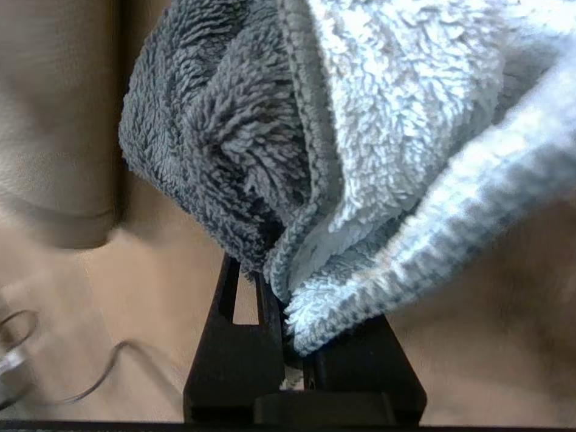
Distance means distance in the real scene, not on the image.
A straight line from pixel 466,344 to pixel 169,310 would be 244 mm long.
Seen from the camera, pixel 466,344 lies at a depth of 189 mm.
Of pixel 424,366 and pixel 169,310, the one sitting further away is pixel 169,310.
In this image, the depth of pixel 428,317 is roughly 196 mm.
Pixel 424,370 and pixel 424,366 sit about 2 mm from each other.
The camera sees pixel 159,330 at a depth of 372 mm.
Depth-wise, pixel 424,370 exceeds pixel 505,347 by 32 mm.
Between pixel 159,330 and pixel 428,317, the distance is 270 mm.
